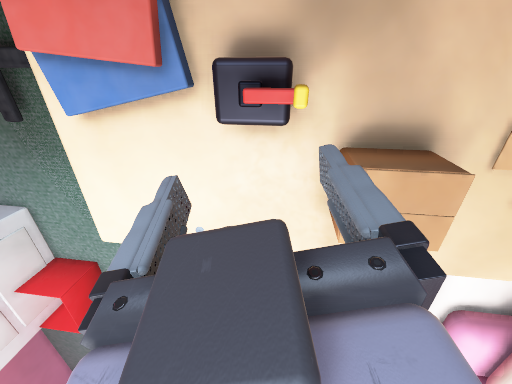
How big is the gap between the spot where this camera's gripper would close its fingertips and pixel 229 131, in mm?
236

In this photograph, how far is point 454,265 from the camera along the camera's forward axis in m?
0.435

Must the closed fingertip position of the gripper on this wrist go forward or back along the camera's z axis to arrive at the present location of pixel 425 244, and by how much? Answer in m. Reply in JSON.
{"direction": "back", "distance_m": 0.081}

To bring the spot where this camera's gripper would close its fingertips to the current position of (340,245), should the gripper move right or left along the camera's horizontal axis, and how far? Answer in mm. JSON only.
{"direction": "right", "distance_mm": 31}

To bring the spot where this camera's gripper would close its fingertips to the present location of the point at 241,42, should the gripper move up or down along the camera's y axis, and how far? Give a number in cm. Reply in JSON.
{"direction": "up", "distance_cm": 19.6}

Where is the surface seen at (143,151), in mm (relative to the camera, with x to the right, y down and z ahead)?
(-204, -73, 411)

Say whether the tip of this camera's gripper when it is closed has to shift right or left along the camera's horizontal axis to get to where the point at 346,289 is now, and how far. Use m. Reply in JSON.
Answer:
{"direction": "right", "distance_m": 0.028}

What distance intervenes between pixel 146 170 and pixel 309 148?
0.302 meters

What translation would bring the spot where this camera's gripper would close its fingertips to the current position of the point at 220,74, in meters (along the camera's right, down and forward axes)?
(-0.039, -0.133, 0.117)

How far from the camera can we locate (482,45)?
0.917 ft

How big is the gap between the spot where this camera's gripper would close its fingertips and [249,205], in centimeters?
27.9

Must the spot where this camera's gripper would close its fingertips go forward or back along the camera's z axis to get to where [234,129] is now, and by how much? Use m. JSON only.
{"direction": "forward", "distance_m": 0.212}

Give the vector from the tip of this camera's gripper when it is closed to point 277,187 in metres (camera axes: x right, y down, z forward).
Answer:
(0.043, 0.002, 0.250)

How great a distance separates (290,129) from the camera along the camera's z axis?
0.358 metres

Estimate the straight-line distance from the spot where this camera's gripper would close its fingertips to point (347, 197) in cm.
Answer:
7.2

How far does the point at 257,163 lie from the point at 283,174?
0.161 ft

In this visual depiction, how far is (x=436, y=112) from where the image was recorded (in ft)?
1.049

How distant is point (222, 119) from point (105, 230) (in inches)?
16.29

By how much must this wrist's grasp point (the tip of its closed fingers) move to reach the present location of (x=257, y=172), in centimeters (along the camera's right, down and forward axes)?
(0.6, -2.4, 24.2)

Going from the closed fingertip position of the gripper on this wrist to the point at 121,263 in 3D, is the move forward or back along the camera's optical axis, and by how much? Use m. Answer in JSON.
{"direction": "back", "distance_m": 0.061}
